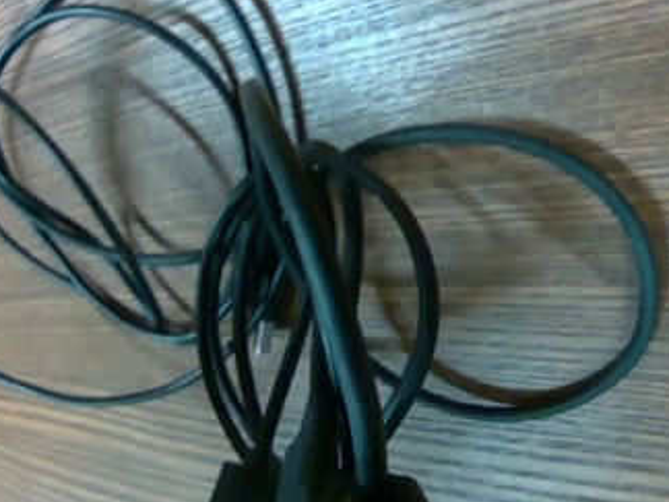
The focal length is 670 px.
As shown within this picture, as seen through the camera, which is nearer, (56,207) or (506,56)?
(506,56)

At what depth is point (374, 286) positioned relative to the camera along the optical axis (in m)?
0.18

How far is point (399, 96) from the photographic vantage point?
0.16 m

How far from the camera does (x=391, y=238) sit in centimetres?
17.7

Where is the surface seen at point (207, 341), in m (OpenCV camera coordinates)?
(-0.036, 0.026, 0.197)

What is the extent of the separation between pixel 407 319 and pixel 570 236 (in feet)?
0.17

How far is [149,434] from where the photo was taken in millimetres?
271

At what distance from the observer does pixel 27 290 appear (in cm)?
29.5

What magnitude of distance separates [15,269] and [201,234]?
0.397ft

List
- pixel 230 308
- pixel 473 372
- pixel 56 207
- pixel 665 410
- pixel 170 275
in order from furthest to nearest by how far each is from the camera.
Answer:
pixel 56 207
pixel 170 275
pixel 230 308
pixel 473 372
pixel 665 410

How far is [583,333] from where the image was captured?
0.499ft

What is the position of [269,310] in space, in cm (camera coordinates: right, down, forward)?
(-1.9, 1.8, 19.8)

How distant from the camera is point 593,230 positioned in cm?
14.4

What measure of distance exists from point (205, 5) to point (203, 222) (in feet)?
0.21

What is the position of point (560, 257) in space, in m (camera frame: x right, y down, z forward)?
(0.052, 0.001, 0.150)

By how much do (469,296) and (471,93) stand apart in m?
0.05

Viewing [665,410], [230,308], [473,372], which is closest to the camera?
[665,410]

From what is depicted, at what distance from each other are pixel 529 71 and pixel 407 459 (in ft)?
0.37

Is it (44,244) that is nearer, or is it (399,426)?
(399,426)

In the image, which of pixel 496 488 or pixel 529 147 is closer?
pixel 529 147

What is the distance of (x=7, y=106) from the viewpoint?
0.869 ft

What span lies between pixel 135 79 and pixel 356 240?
9.8 cm

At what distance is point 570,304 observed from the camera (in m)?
0.15
